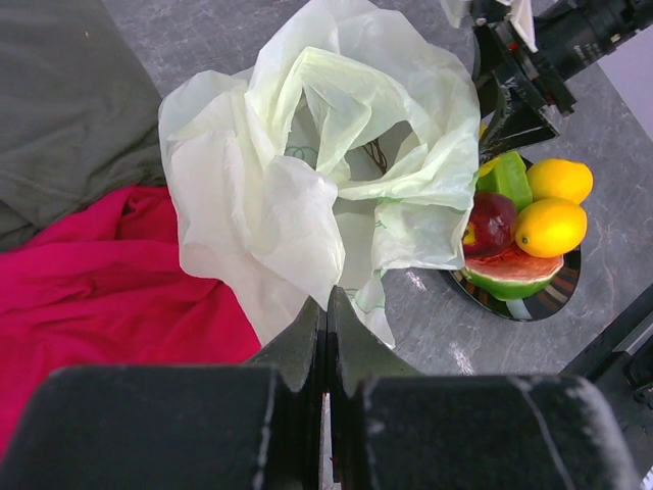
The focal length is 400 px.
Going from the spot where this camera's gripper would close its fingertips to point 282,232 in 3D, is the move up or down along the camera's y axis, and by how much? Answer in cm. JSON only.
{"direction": "up", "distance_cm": 2.5}

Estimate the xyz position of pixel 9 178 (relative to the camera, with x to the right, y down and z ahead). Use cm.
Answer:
(-23.8, -5.0, 29.2)

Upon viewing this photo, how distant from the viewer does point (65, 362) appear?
0.985ft

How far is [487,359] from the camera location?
44.6 centimetres

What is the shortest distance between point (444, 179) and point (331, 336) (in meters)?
0.255

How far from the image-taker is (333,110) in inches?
13.51

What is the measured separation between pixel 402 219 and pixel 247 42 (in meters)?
0.309

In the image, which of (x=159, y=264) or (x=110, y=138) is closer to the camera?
(x=159, y=264)

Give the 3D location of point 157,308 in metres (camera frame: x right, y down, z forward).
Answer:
(-0.144, 0.051, 0.328)

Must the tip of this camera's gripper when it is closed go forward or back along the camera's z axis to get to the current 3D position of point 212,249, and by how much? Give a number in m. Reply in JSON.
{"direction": "forward", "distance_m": 0.050}

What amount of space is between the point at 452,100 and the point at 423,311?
0.219 meters

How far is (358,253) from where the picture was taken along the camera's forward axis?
0.303 m

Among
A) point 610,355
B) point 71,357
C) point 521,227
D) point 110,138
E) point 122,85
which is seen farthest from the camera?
point 610,355

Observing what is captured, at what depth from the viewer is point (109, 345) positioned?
0.310 meters

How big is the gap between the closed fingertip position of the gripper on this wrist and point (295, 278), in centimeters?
1.5

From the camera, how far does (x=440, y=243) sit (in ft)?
1.048

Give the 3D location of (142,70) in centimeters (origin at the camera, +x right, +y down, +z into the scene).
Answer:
(-19.3, -17.9, 40.3)

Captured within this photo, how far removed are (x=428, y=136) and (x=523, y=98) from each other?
0.259 feet

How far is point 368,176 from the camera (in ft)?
1.149

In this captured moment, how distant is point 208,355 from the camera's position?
0.327 meters

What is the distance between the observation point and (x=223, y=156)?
0.224 meters

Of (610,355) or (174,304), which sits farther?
(610,355)

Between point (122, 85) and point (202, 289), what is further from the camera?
point (122, 85)

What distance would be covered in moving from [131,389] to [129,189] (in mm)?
355

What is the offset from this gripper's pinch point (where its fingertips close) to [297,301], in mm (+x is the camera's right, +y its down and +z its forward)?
(-12, 3, 8)

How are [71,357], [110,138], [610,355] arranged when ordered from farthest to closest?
[610,355] > [110,138] > [71,357]

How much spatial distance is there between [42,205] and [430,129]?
0.314 metres
